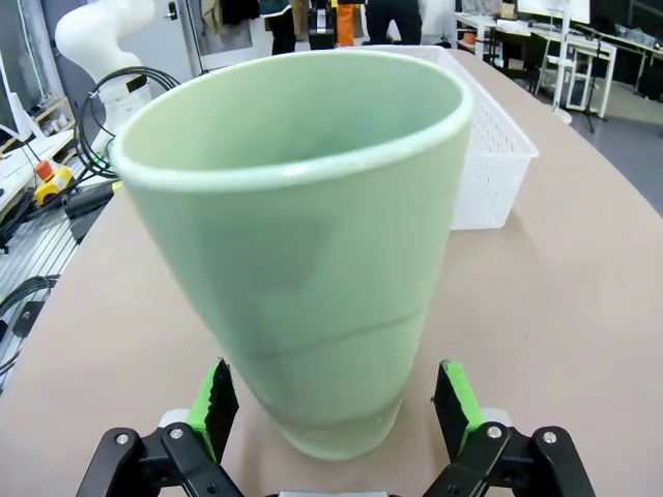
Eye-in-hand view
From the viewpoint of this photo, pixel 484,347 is 21 cm away.
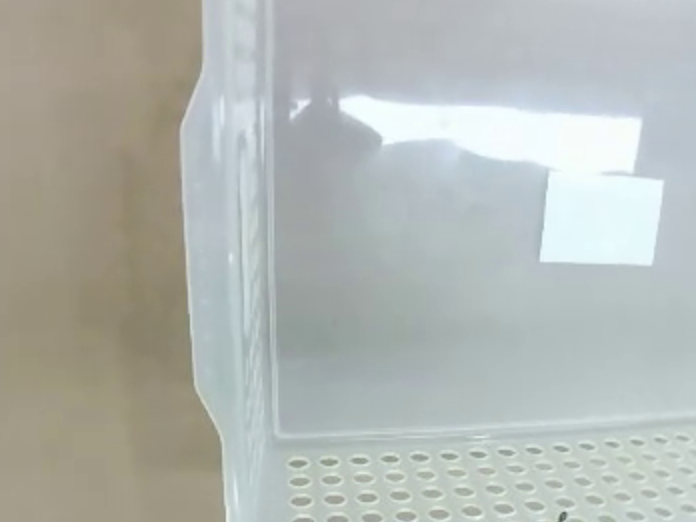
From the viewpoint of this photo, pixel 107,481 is 28 cm away.
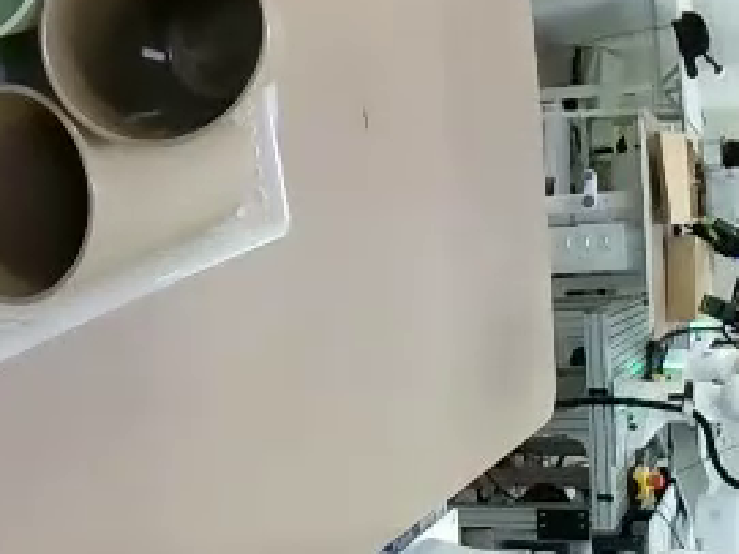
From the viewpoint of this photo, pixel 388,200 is 84 cm away.
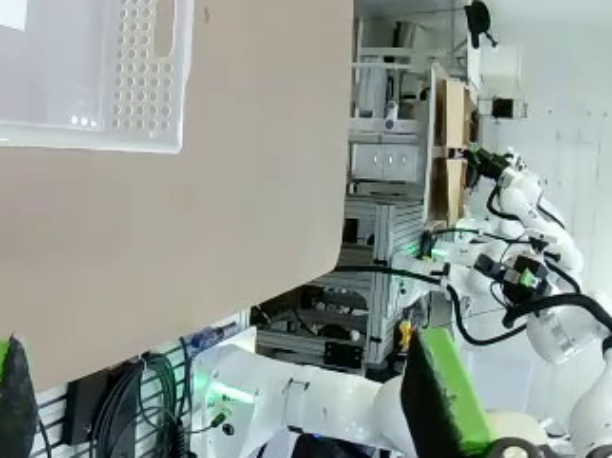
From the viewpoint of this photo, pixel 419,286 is 283 cm away.
